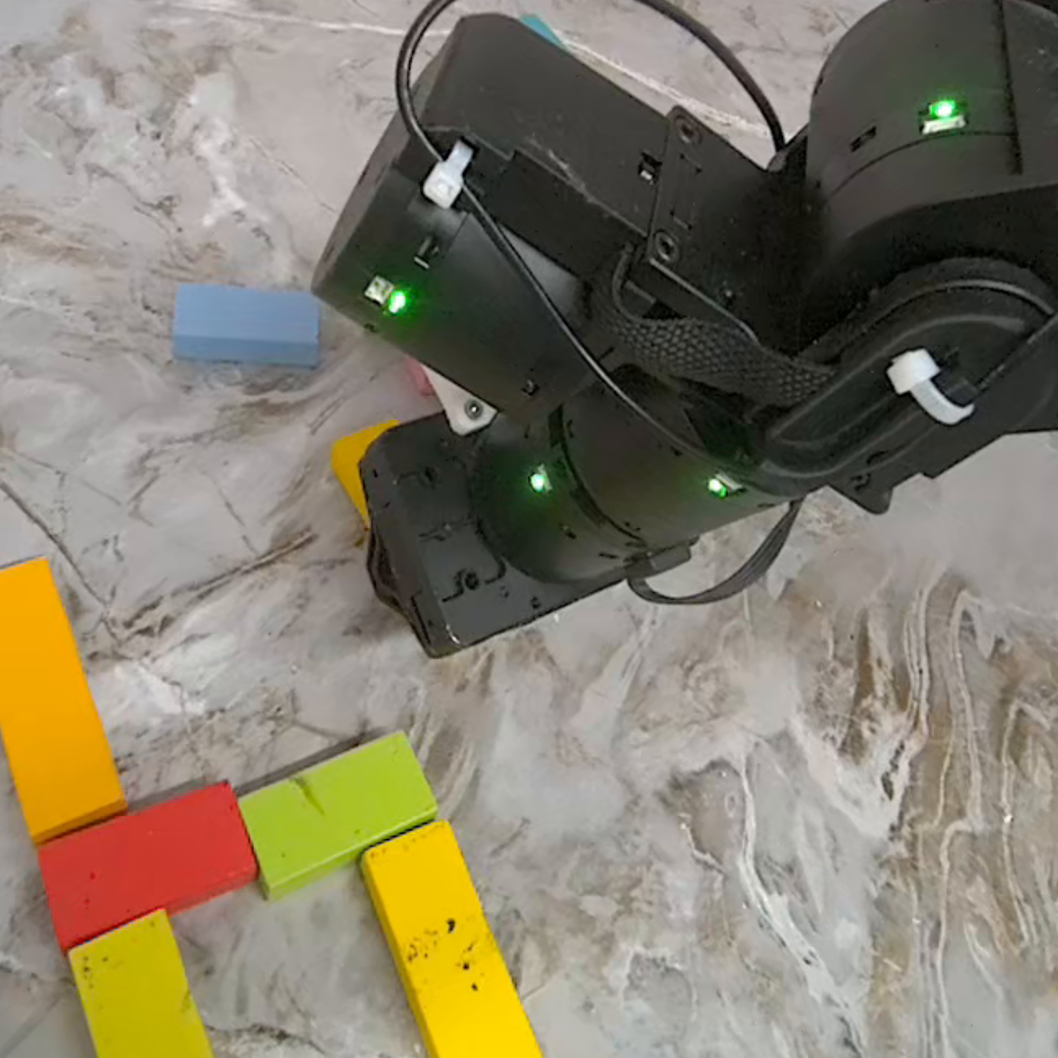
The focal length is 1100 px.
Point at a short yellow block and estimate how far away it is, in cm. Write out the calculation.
Location: (13, 604)
Edge pixels: (4, 569), (80, 825)
Span in pixels = √((80 − 4)² + (825 − 569)²) = 267 px
True span ≈ 8.8 cm
Distance from the camera = focal length × true span / span in pixels = 1100 × 8.8 / 267 = 36.3 cm
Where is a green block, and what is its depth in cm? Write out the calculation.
Location: (362, 793)
Edge pixels: (255, 848), (425, 779)
Span in pixels = √((425 − 255)² + (848 − 779)²) = 183 px
True span ≈ 5.8 cm
Distance from the camera = focal length × true span / span in pixels = 1100 × 5.8 / 183 = 34.9 cm
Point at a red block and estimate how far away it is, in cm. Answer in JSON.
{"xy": [165, 856], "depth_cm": 34.1}
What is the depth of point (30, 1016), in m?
0.323
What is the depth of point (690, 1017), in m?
0.361
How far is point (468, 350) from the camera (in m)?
0.239
